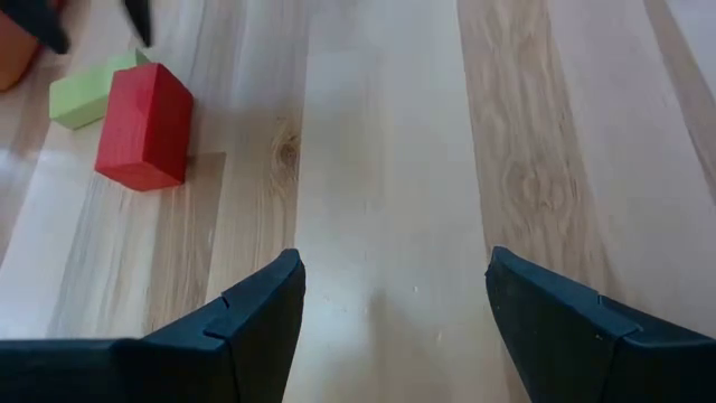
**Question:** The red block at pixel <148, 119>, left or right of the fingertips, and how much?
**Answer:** left: 11.8 centimetres

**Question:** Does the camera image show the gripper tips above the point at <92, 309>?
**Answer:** yes

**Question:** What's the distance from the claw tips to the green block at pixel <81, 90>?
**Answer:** roughly 23.3 centimetres

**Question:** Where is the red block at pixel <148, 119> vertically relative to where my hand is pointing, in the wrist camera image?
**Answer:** up: 3.4 centimetres

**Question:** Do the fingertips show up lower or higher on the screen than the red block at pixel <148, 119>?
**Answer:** lower

